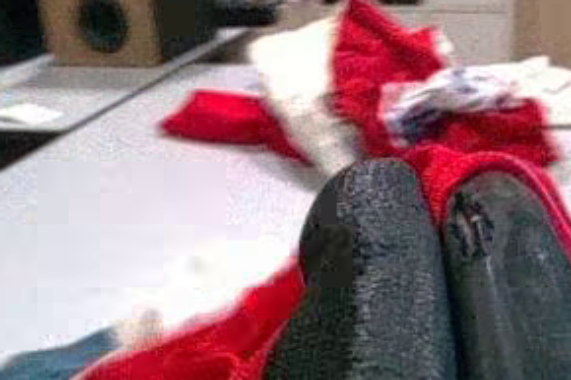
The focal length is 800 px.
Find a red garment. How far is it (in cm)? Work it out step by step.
Pixel: (215, 115)
Opposite edges: (234, 142), (244, 94)
Size in pixels = √((244 - 234)² + (142 - 94)²) = 49 px
Actual size ≈ 6.5 cm
Distance from the camera = focal length · actual size / size in pixels = 800 · 6.5 / 49 = 106.1 cm
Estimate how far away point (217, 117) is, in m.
1.008
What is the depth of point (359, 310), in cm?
6.4
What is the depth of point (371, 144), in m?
0.841
